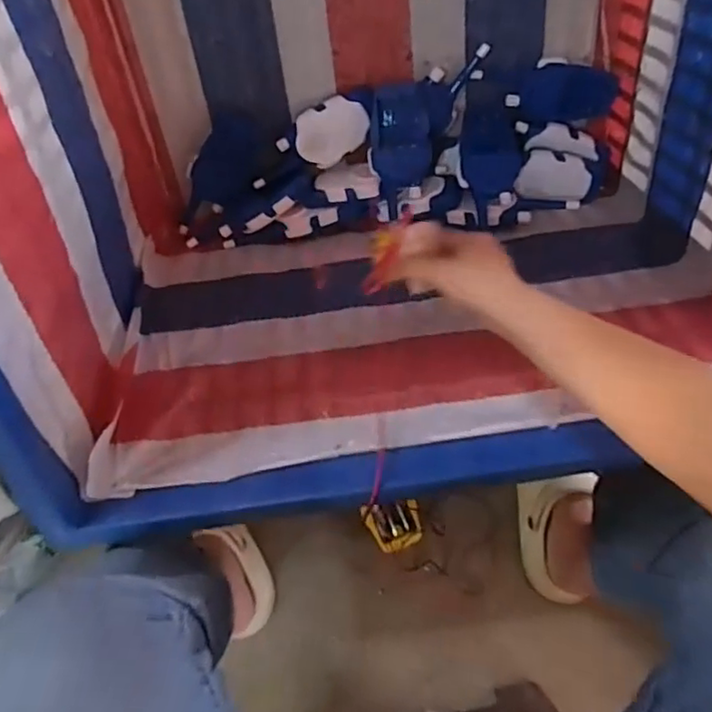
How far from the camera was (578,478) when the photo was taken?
656 millimetres

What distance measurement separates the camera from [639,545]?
57.4 cm

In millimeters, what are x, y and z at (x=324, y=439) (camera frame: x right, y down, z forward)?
(-26, 62, 502)

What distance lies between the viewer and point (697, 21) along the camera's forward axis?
52.0 cm

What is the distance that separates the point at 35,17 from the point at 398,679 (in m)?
0.752

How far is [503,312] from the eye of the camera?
0.437 meters

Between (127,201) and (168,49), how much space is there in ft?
0.556

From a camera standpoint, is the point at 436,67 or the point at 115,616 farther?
the point at 436,67

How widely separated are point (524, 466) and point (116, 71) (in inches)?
22.41

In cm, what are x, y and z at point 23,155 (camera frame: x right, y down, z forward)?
(-23.4, -14.3, 41.0)

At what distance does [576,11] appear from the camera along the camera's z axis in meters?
0.635

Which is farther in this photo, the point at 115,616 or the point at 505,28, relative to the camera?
the point at 505,28

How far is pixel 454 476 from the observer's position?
1.583 feet

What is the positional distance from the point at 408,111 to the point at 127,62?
0.312 metres

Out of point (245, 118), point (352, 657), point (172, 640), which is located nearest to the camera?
point (172, 640)

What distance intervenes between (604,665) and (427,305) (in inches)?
16.92

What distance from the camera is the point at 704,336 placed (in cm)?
54.7

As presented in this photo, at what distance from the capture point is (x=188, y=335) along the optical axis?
61.7 centimetres

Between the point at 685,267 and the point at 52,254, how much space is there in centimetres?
58.9

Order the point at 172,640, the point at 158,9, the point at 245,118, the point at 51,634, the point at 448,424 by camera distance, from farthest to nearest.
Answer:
the point at 245,118
the point at 158,9
the point at 448,424
the point at 172,640
the point at 51,634

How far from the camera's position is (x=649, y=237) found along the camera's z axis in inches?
25.16

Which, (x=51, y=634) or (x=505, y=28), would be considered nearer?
(x=51, y=634)

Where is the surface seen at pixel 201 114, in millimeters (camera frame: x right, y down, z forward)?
(-175, -277, 657)
